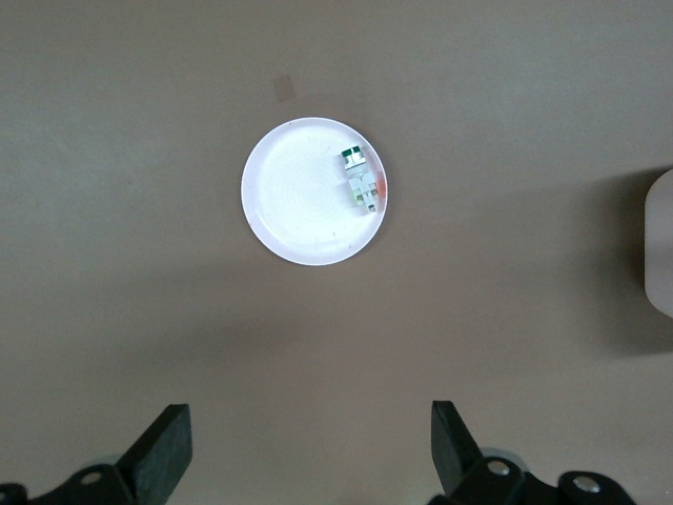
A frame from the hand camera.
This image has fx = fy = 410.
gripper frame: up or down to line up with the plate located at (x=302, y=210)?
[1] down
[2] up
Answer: 2
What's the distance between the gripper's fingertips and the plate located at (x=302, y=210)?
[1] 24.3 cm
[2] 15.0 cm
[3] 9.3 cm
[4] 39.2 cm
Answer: 4
